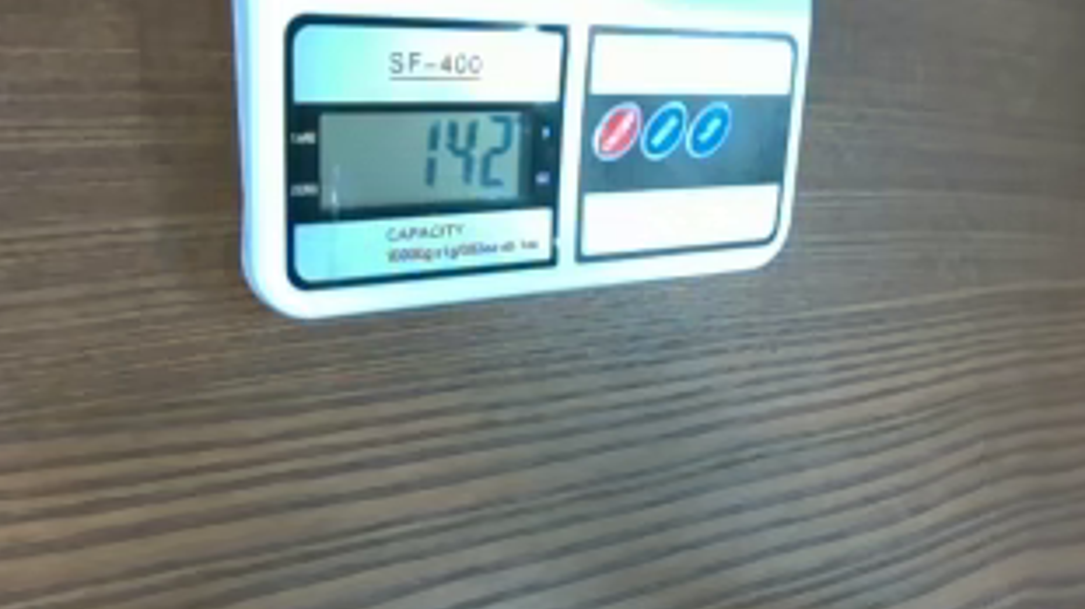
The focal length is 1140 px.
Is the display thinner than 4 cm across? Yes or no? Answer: Yes
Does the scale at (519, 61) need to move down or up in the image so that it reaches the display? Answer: down
